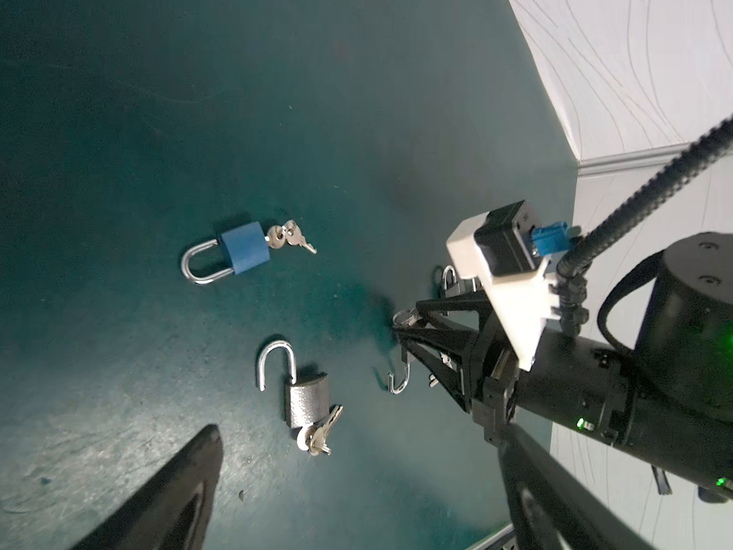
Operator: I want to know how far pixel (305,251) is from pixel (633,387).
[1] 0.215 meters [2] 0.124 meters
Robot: [1]
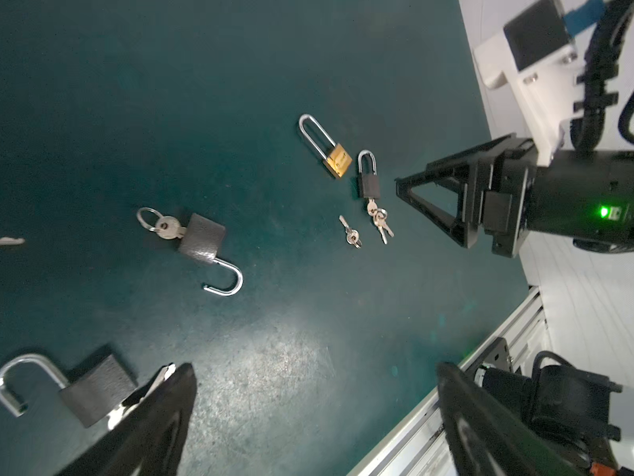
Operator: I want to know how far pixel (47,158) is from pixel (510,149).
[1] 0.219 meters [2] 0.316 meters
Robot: [2]
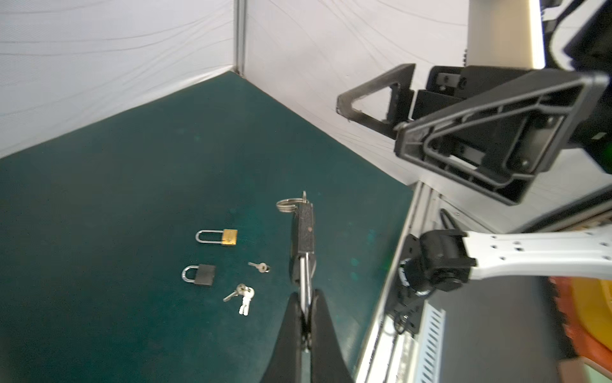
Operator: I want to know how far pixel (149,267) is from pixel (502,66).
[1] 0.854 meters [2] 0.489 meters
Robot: [2]
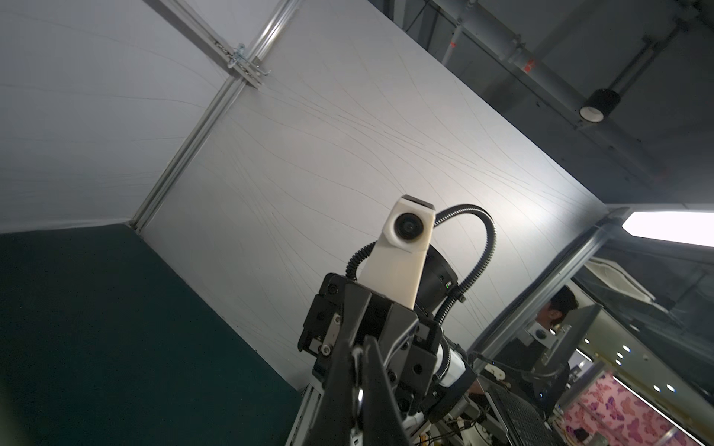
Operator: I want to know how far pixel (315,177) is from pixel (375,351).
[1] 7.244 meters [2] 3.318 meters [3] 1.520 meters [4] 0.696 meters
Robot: [4]
